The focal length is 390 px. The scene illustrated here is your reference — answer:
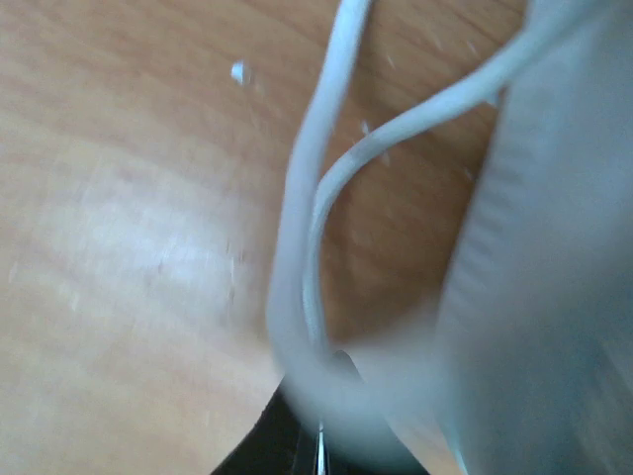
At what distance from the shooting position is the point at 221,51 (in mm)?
86

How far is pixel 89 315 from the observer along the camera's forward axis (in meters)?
0.108

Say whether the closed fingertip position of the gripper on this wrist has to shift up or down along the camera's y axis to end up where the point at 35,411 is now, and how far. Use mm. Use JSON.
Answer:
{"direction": "down", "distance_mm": 20}

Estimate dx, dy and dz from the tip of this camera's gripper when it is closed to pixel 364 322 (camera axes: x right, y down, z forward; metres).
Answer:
(0.012, -0.011, 0.009)

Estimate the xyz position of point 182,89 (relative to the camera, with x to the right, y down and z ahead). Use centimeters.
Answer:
(-3.1, -3.4, 8.9)

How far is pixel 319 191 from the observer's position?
0.305 ft

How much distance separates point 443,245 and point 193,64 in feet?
0.239

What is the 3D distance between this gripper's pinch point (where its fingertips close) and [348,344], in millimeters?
14

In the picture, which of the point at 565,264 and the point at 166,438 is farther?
the point at 166,438

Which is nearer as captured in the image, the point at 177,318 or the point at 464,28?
the point at 464,28

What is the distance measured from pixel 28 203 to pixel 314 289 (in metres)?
0.077

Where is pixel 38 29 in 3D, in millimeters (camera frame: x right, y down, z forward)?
(-63, -47, 87)

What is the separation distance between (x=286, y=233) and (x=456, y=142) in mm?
46

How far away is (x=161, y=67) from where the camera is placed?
88 millimetres

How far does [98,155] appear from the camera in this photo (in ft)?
0.310

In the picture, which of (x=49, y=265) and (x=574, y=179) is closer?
(x=574, y=179)

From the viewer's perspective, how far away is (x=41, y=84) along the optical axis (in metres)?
0.090

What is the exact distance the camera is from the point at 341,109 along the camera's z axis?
0.289 feet

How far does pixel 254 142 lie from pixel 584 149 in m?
0.072

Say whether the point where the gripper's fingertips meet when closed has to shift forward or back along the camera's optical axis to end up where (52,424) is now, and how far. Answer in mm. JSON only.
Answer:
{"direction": "forward", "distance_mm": 25}

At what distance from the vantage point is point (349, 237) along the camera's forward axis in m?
0.097

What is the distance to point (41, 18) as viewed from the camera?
8.6 cm

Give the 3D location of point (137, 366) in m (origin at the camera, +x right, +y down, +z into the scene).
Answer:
(-0.052, 0.038, 0.112)

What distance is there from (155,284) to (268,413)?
0.057 meters
